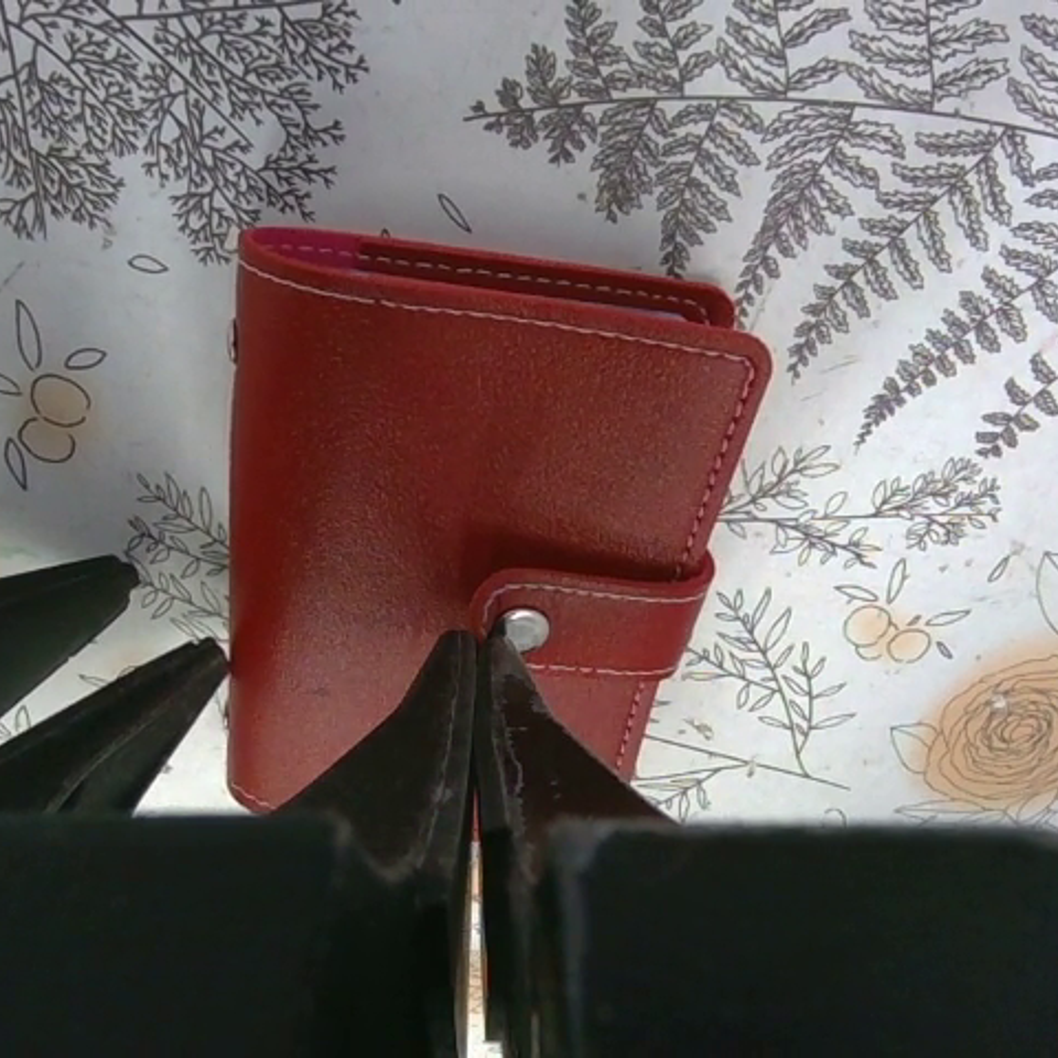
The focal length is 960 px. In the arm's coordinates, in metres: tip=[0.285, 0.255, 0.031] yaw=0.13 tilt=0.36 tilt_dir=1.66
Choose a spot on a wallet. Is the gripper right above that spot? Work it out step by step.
Wallet: pixel (497, 402)
Going straight down, the gripper lands at: (476, 567)
Error right in the picture ≈ 0.003 m
Error up in the picture ≈ 0.040 m
Picture right, in the arm's axes = (cos(yaw), sin(yaw)) = (cos(0.13), sin(0.13)) = (0.992, 0.130)
Picture up, in the arm's axes = (-sin(yaw), cos(yaw)) = (-0.130, 0.992)
Move = error right × picture right + error up × picture up = 0.003 × (0.992, 0.130) + 0.040 × (-0.130, 0.992) = (-0.002, 0.040) m
New position = tip + move = (0.285, 0.255) + (-0.002, 0.040) = (0.283, 0.295) m
Distance to move = √((-0.002)² + 0.040²) = 0.040 m
Lined up (within 0.02 m)? 0.040 ≥ 0.02, so no
